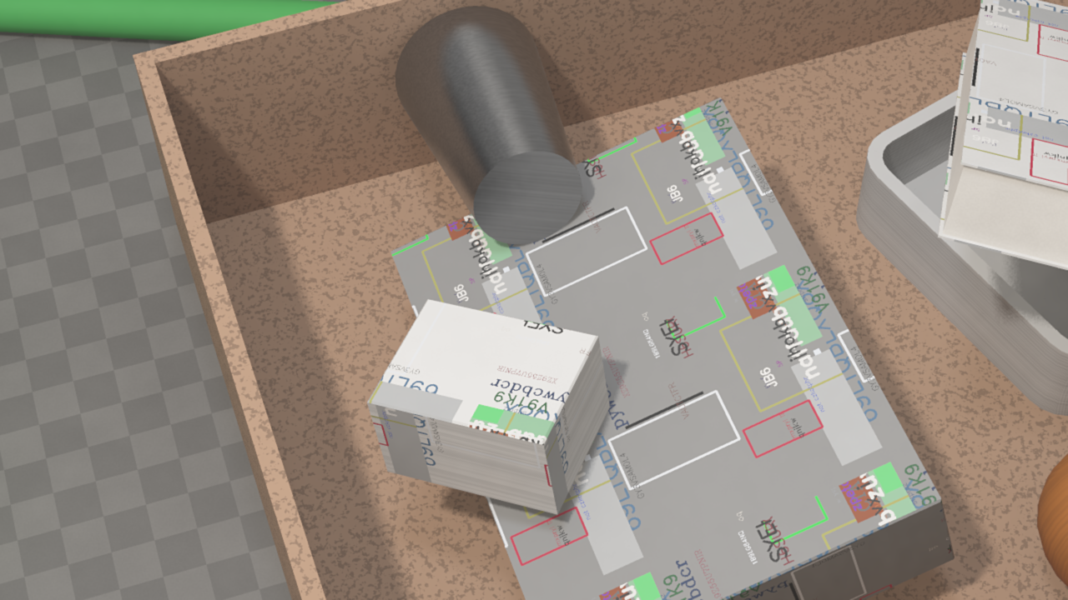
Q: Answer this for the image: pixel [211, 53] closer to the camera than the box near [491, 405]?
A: no
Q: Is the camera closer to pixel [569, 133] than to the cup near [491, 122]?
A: no
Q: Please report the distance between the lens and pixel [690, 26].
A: 97.0 centimeters
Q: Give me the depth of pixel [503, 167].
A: 83.0 centimeters
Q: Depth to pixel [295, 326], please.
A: 92.5 centimeters
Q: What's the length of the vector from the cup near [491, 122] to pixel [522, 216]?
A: 4.3 centimeters
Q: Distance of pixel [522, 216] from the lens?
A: 84.9 centimeters
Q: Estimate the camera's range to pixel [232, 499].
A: 87.2 centimeters
